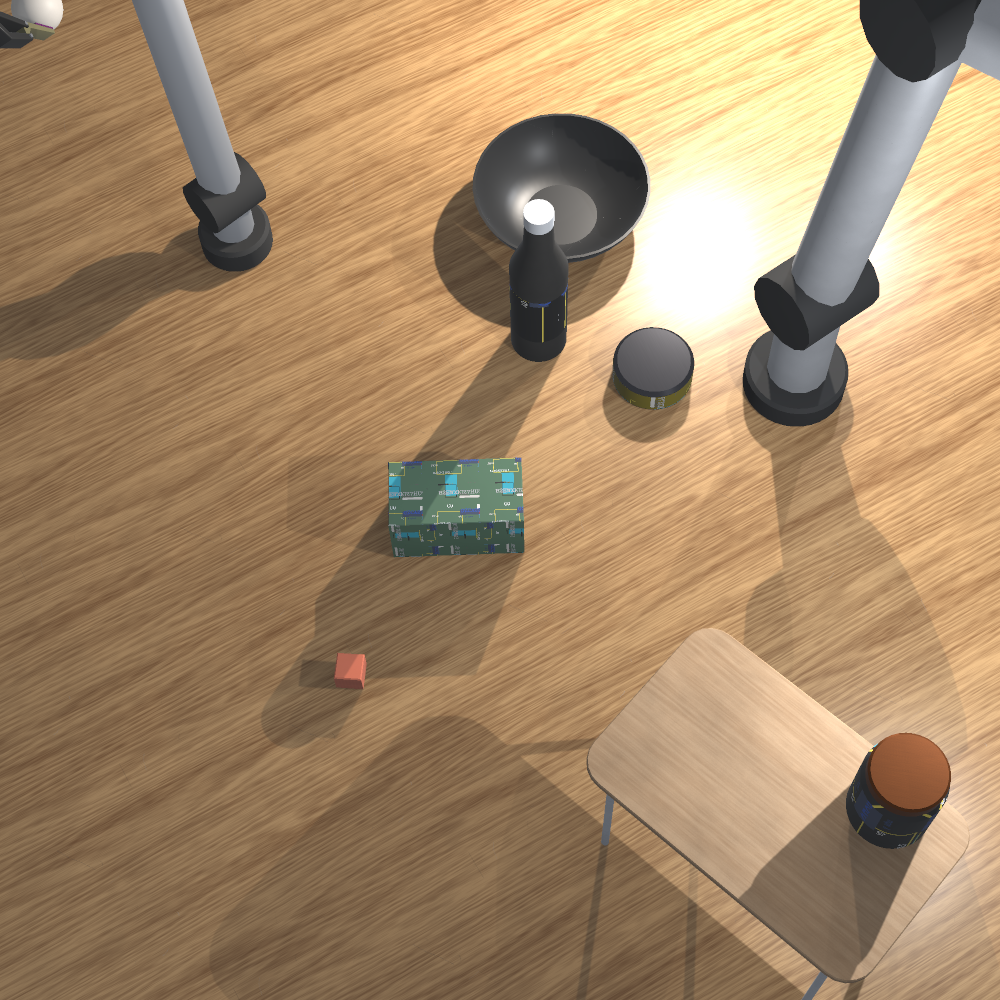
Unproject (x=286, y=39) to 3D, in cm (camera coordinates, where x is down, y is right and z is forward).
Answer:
(-54.4, -25.2, 213.1)

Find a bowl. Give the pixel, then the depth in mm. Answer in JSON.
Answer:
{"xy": [565, 175], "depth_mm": 2028}

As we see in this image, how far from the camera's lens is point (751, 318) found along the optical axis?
6.388 feet

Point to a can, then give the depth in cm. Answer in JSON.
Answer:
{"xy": [653, 368], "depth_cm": 188.1}

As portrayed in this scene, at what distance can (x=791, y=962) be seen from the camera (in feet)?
5.384

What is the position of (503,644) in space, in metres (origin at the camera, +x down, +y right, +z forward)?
(0.143, 0.003, 1.785)

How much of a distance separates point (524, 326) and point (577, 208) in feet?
0.689

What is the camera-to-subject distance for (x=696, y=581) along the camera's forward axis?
181.1 centimetres

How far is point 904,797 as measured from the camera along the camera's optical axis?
1.382m

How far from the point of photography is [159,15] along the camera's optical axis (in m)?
1.675

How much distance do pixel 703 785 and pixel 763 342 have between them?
0.577 m

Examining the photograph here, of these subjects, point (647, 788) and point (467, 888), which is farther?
point (467, 888)

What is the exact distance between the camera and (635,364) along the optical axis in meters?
1.884

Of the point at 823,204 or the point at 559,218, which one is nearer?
the point at 823,204

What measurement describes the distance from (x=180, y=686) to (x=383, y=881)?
0.928ft

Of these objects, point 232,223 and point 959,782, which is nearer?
point 959,782

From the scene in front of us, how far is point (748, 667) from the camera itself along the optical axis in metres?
1.539

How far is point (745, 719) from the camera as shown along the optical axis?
1.518m

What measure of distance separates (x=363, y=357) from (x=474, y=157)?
0.945ft
